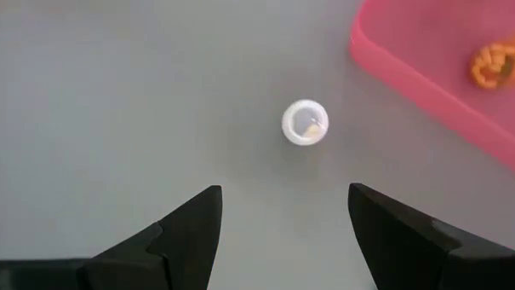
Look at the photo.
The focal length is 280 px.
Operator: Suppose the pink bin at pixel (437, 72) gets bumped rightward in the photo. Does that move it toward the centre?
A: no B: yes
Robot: A
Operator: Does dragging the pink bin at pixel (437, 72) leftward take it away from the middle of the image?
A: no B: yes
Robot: A
